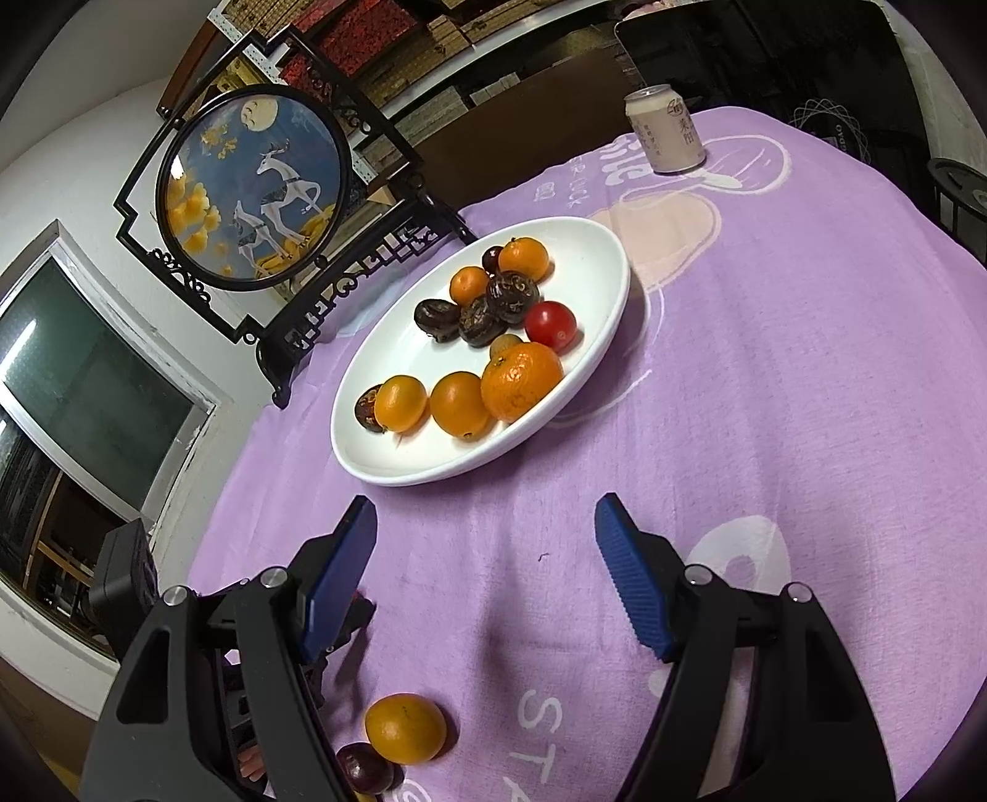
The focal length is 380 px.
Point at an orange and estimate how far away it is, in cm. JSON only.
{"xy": [522, 374], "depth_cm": 18.4}
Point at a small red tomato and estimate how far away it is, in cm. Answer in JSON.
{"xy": [549, 321], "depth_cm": 21.4}
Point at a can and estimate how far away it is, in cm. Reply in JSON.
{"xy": [659, 118], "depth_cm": 25.7}
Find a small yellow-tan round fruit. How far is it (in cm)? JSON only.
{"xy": [406, 725], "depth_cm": 11.1}
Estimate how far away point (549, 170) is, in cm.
49.5
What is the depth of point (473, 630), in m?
0.16
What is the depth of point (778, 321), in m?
0.15
